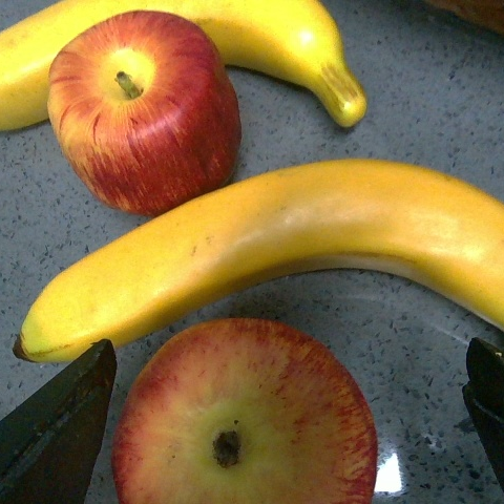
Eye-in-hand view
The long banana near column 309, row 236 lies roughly 5 cm from the fingertips.
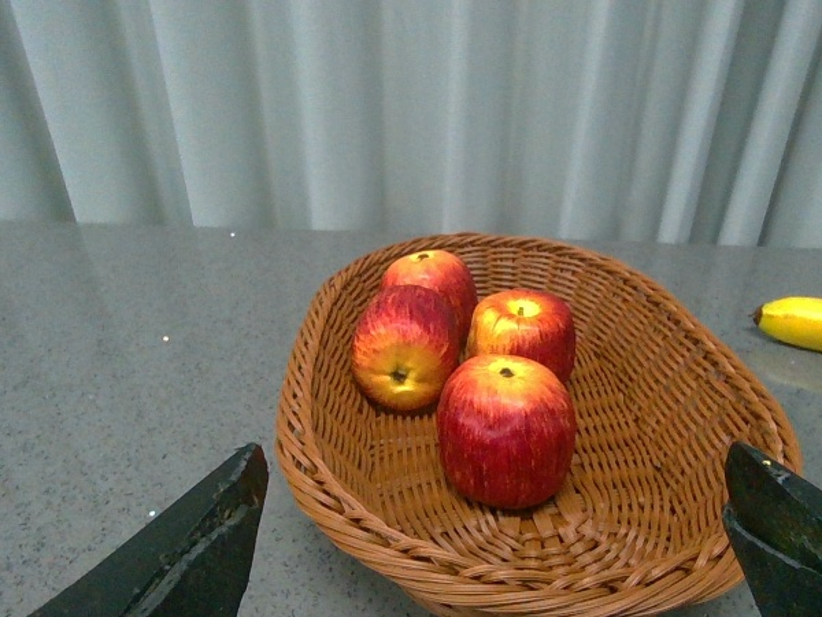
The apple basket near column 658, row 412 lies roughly 25 cm from the fingertips.
